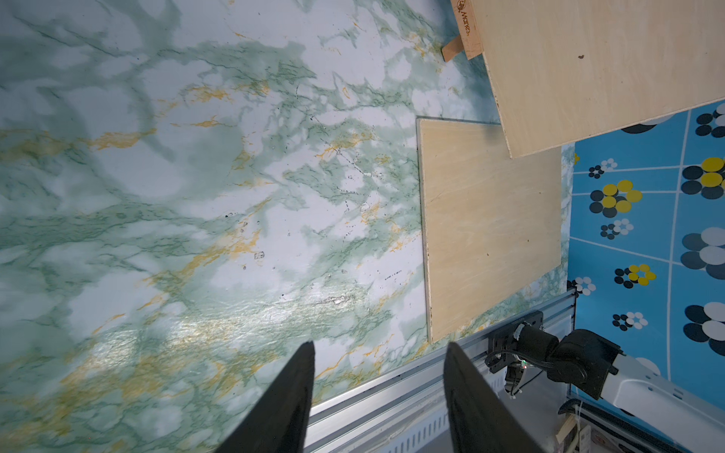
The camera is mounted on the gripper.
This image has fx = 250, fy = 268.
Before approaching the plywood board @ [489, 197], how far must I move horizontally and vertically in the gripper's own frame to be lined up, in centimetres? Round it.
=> Go 20 centimetres right and 9 centimetres down.
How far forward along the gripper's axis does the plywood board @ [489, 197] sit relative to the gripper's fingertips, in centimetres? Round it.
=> Roughly 34 centimetres.
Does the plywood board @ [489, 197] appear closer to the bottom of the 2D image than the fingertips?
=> No.
